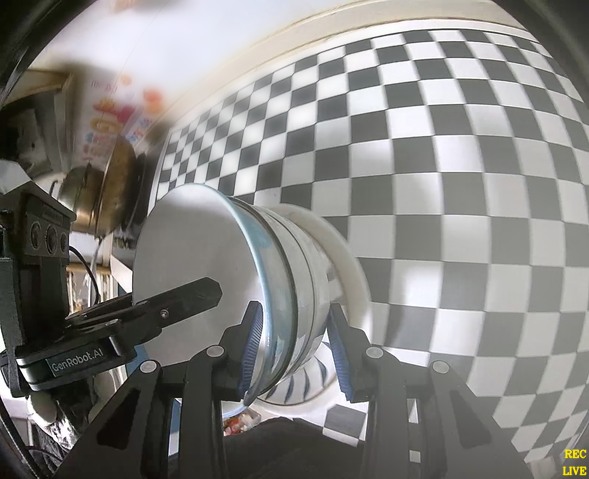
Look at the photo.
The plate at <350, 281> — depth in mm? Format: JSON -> {"estimate_mm": 161}
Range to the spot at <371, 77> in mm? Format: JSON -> {"estimate_mm": 196}
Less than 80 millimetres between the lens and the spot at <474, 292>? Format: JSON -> {"estimate": false}
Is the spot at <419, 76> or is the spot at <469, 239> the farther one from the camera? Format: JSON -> {"estimate": "spot at <419, 76>"}
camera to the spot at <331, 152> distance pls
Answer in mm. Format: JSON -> {"estimate_mm": 220}
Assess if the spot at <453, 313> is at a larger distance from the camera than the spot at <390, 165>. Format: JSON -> {"estimate": false}
